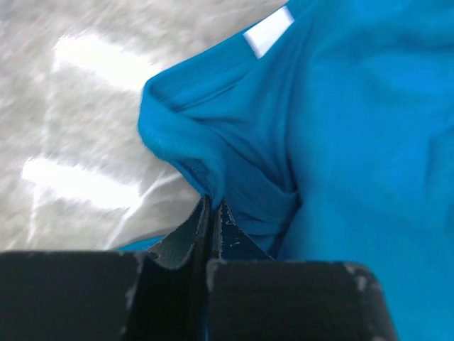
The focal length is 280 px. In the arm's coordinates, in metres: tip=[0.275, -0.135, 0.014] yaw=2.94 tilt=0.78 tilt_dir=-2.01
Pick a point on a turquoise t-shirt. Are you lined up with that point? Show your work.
Turquoise t-shirt: pixel (322, 138)
Going straight down, the gripper lands at: (214, 204)
Gap right in the image ≈ 0.056 m
Gap up in the image ≈ 0.037 m
Image right, in the arm's axes = (cos(yaw), sin(yaw)) = (cos(2.94), sin(2.94)) = (-0.980, 0.200)
Image up, in the arm's axes = (-sin(yaw), cos(yaw)) = (-0.200, -0.980)
Move = gap right × image right + gap up × image up = 0.056 × (-0.980, 0.200) + 0.037 × (-0.200, -0.980) = (-0.062, -0.025) m
Goal = tip + move = (0.275, -0.135) + (-0.062, -0.025) = (0.213, -0.160) m
Length of the move = √((-0.062)² + (-0.025)²) = 0.067 m
Lined up (within 0.02 m)? 0.067 ≥ 0.02, so no
